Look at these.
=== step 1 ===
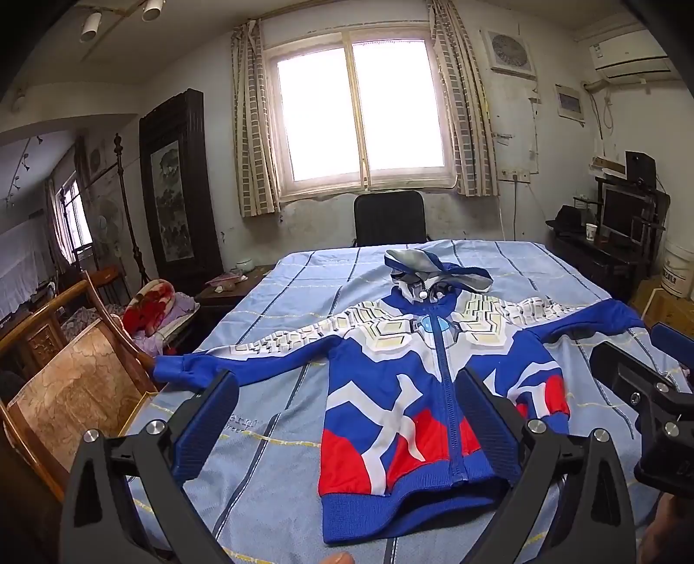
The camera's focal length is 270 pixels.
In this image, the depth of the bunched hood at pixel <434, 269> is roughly 0.578 metres.
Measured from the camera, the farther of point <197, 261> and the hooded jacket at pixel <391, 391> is point <197, 261>.
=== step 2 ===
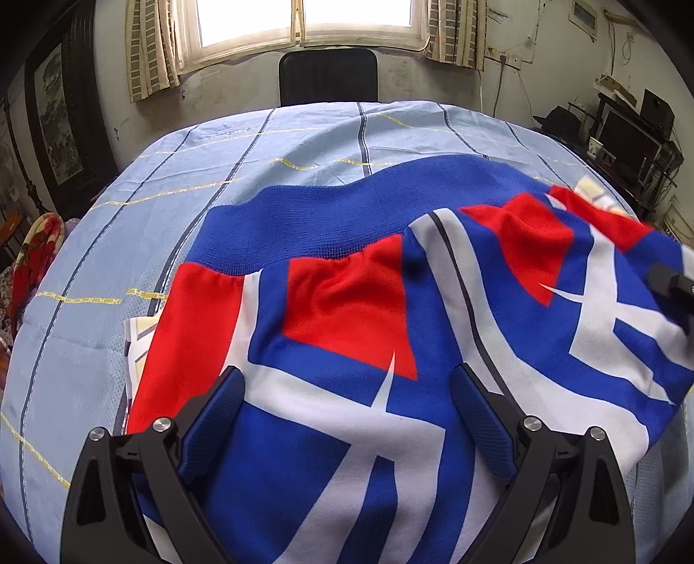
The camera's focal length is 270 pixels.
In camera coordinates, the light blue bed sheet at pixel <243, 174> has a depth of 0.259 metres.
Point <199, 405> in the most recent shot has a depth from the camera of 0.076 metres.
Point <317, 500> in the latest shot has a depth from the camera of 0.073 metres.
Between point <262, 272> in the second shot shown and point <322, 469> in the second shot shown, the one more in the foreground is point <322, 469> in the second shot shown.
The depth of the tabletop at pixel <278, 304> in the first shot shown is 0.617 metres.
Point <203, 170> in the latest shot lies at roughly 0.278 metres from the camera.
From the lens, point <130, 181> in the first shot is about 1.466 metres away.
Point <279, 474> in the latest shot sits 0.078 metres from the camera.
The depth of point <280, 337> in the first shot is 0.485 metres.
